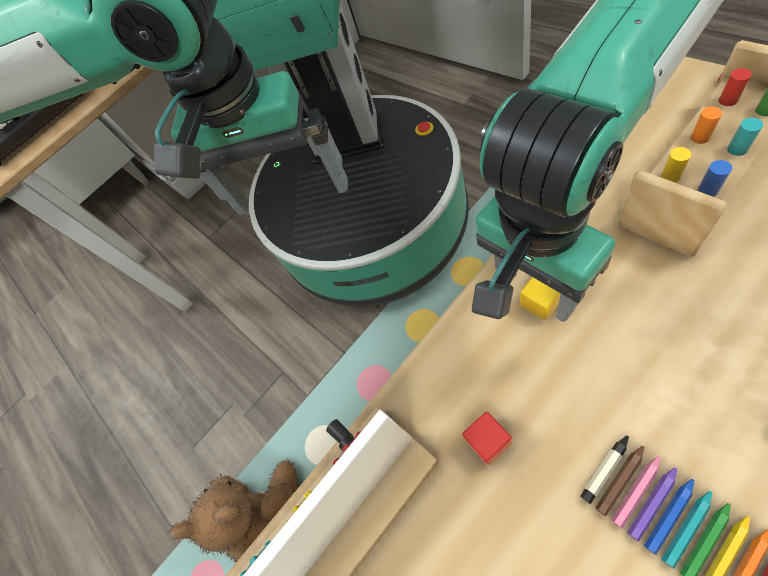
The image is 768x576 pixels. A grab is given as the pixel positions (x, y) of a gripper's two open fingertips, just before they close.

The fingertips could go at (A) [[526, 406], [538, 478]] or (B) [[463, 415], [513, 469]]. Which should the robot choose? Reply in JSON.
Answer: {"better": "B", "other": "misses"}

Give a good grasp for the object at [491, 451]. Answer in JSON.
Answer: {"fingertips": [[468, 458], [507, 422]]}

